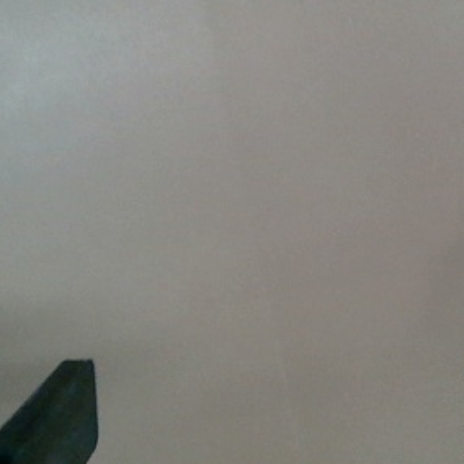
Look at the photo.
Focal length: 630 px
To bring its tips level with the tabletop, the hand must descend 0.414 m.
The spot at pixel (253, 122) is 0.000 m above the tabletop.
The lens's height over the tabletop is 0.569 m.
